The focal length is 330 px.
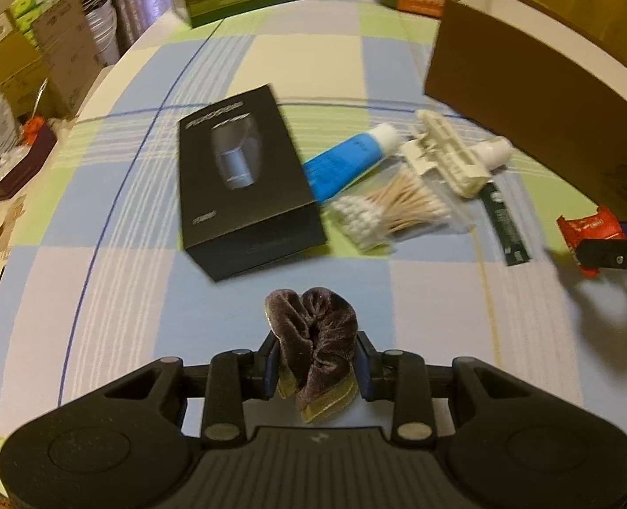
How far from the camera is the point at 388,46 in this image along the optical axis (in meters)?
0.370

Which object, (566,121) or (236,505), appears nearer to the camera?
(236,505)

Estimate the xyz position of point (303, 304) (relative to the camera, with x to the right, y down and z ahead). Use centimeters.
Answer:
(-0.4, 2.2, 14.6)

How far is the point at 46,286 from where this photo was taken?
0.665 ft

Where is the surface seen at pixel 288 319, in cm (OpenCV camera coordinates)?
(-1.1, 2.8, 13.8)

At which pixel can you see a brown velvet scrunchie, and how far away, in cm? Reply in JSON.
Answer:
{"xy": [314, 330], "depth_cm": 14.0}

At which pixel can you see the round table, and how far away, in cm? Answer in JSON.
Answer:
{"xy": [119, 251], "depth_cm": 22.0}

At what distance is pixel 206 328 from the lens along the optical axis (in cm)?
19.3

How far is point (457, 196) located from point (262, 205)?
0.157 m

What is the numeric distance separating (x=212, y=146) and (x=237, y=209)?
61 mm

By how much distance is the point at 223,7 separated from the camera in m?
0.401

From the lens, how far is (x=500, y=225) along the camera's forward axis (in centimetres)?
22.8

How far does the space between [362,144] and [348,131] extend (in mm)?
53

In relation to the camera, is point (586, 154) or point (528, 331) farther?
point (586, 154)

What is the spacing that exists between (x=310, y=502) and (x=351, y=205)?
7.36 inches

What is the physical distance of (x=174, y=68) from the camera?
34.6 centimetres

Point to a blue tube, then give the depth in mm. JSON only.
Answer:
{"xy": [347, 161], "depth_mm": 236}

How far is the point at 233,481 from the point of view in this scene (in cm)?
4.6

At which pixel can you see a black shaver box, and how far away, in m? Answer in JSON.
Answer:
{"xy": [243, 181], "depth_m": 0.185}

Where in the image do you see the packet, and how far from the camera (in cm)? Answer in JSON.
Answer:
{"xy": [592, 236], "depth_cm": 16.8}

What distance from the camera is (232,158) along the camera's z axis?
195mm
